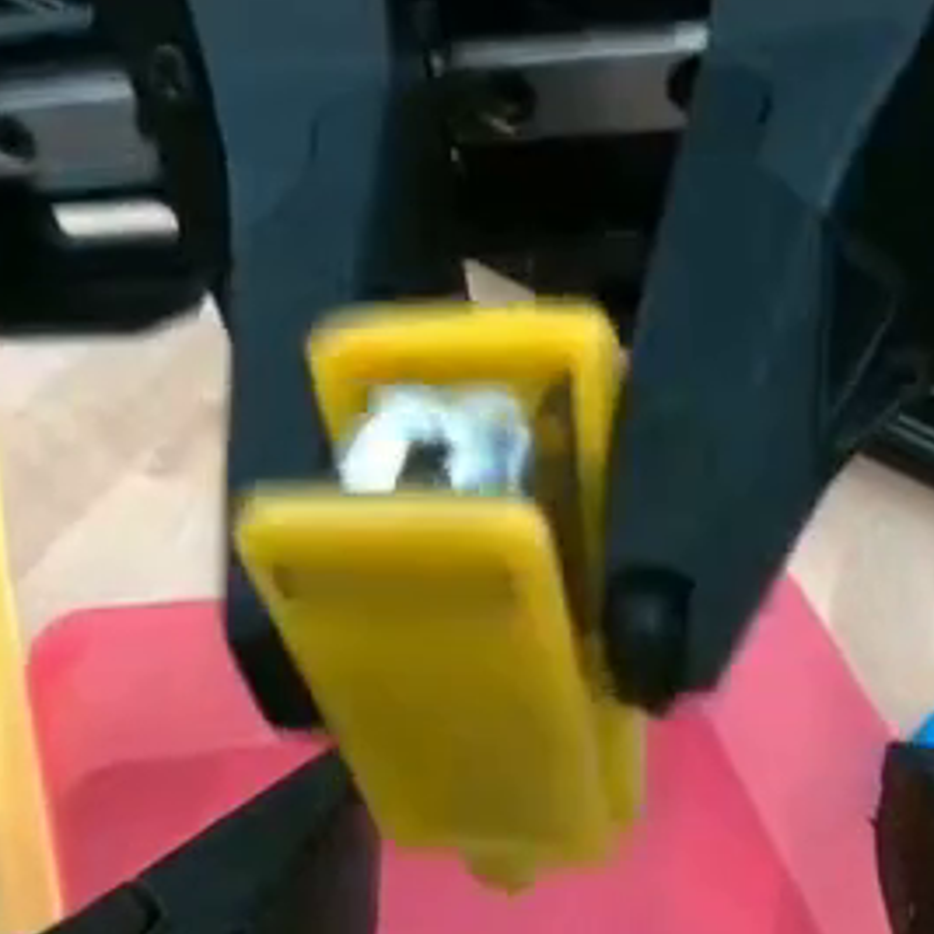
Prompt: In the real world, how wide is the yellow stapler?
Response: 19 millimetres

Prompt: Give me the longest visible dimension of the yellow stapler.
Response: 35 millimetres

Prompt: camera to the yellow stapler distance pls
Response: 59 millimetres

